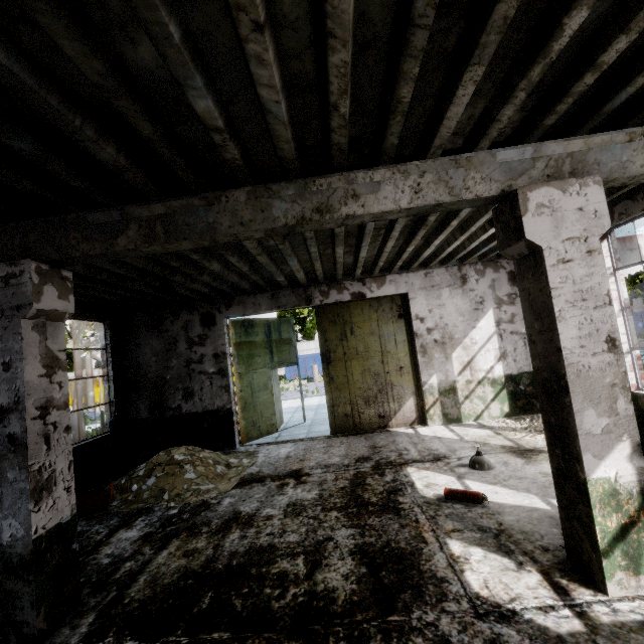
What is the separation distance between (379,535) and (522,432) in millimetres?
5198

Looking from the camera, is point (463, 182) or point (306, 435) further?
point (306, 435)

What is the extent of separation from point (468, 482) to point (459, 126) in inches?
210

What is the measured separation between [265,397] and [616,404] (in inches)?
354

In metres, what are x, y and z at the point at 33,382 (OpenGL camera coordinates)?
(-3.12, -0.66, -3.49)

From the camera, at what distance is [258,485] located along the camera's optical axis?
652 cm

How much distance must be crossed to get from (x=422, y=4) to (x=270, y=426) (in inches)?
409

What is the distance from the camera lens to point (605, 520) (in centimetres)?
298

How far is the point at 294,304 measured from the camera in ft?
31.6

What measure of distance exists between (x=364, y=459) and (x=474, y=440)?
2652 mm

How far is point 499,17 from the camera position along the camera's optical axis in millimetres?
2047

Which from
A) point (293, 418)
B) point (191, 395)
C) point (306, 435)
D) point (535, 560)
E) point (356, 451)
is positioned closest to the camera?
point (535, 560)

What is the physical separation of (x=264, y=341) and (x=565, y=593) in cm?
911

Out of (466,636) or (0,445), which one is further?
(0,445)

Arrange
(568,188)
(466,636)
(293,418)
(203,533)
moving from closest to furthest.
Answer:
(466,636)
(568,188)
(203,533)
(293,418)

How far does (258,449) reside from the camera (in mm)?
9094

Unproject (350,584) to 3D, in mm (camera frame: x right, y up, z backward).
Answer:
(312, -2852, -3504)

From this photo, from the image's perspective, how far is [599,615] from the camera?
2.77 m

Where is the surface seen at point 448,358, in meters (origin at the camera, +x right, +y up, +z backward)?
(3.63, -1.06, -9.25)

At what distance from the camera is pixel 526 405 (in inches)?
356

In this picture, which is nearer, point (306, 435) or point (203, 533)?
point (203, 533)

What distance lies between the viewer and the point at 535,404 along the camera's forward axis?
29.6 ft

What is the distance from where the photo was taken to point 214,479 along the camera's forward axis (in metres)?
7.00
